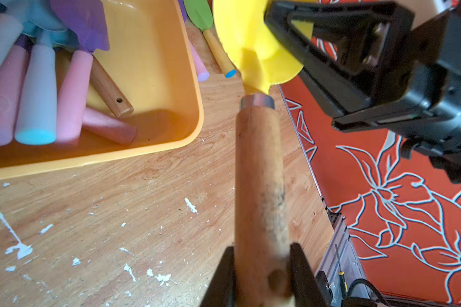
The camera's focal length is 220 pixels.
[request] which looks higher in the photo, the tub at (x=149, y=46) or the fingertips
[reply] the tub at (x=149, y=46)
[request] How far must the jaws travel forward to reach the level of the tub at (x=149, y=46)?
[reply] 30.4cm
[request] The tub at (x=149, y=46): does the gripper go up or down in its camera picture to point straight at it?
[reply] up
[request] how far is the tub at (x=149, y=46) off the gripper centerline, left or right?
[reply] left: 17.8cm
